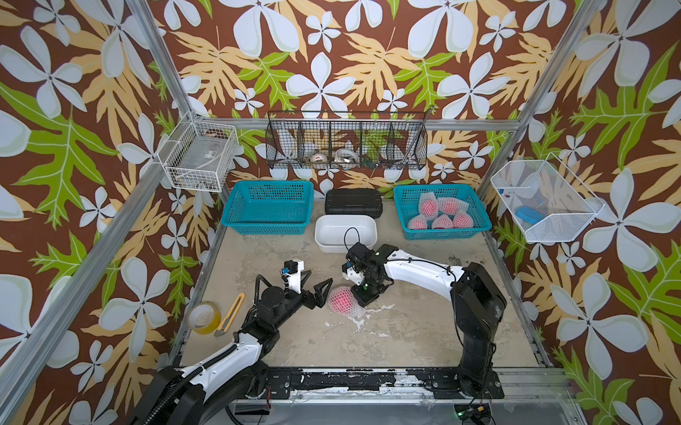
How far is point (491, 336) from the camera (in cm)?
50.2
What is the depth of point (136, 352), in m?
0.698
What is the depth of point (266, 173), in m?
1.155
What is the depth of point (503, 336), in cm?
84.9
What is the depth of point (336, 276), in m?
0.983
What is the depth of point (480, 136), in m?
1.011
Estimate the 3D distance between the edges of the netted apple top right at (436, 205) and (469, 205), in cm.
13.7
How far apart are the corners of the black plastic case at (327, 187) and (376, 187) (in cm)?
23.3
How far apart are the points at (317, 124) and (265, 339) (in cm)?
71.8
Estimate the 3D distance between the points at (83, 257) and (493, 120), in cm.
126.3
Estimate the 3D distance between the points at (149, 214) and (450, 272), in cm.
81.1
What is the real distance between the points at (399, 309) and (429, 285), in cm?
38.4
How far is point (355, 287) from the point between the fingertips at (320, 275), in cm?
11.4
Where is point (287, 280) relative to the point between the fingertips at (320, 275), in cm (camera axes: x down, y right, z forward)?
-0.7, -8.4, -10.6
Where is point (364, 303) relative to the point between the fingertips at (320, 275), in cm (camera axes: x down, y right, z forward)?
7.3, 13.3, -4.8
